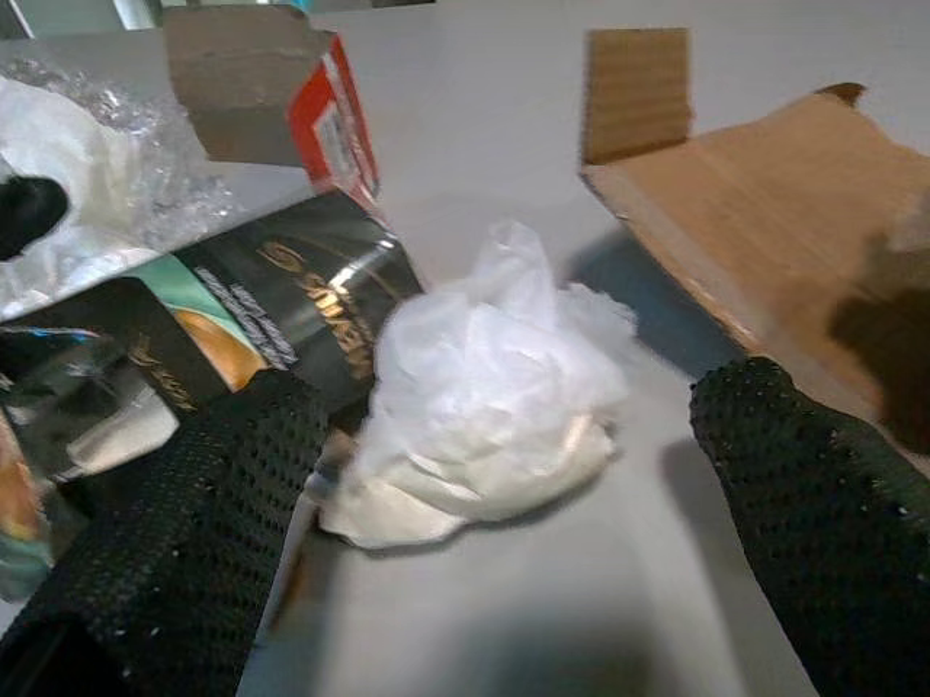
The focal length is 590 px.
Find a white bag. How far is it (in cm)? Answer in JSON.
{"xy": [496, 400], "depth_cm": 10.5}
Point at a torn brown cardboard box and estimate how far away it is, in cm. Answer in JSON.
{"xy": [782, 218], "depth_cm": 15.7}
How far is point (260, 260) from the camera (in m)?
0.123
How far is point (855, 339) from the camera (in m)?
0.126
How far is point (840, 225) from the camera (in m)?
0.156
